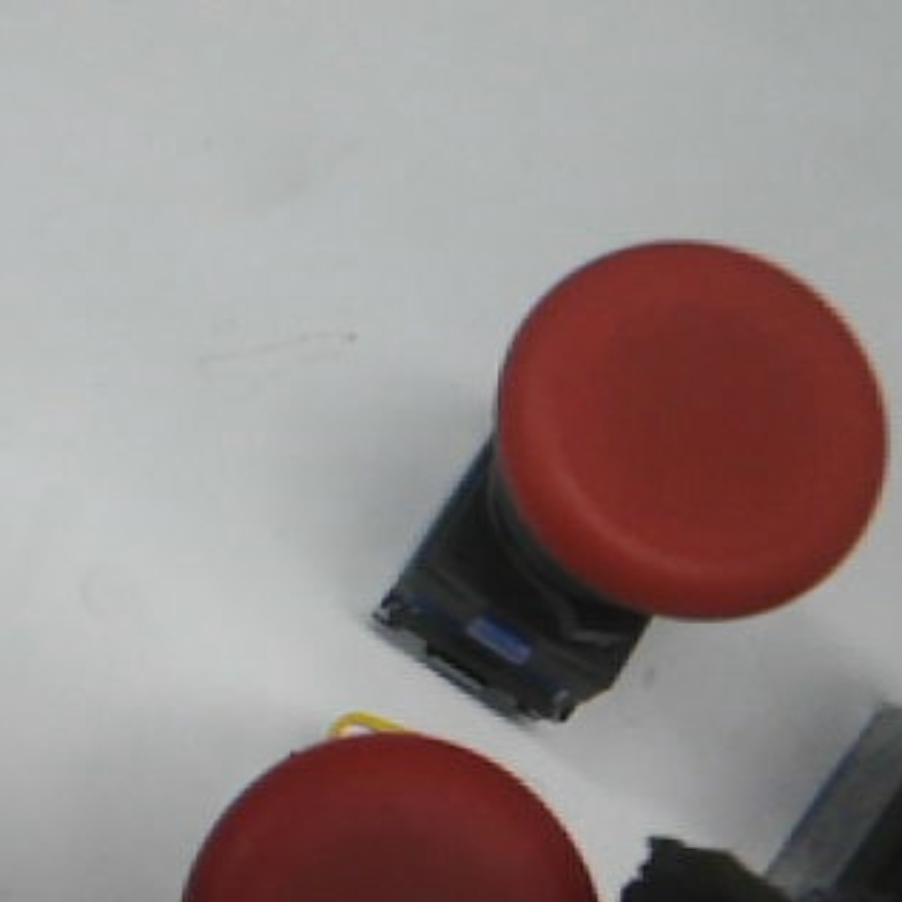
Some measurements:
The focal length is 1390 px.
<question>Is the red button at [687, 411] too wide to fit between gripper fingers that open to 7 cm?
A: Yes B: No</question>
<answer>B</answer>
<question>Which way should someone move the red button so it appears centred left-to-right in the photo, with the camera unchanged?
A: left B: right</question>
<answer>A</answer>
